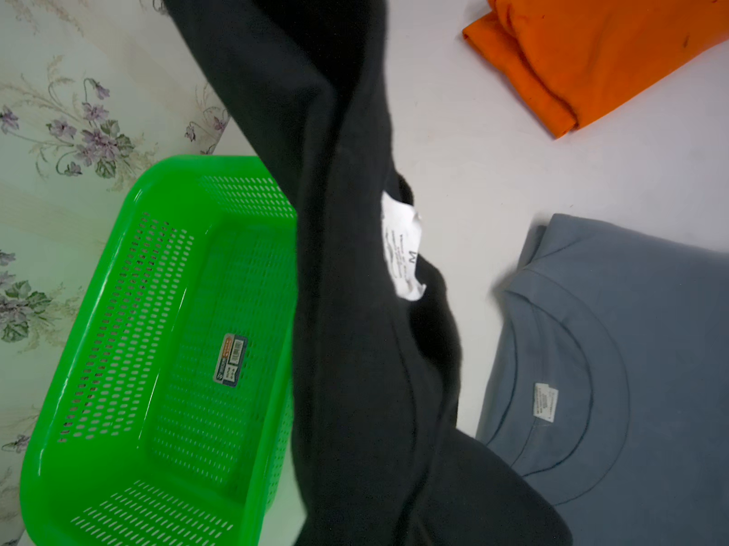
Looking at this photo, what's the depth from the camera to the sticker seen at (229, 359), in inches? 14.7 in
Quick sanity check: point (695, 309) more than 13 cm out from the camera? Yes
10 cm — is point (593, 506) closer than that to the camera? No
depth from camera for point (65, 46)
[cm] 33.0 cm
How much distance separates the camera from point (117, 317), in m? 0.346 m
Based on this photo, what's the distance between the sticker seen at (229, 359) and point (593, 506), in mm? 376 mm
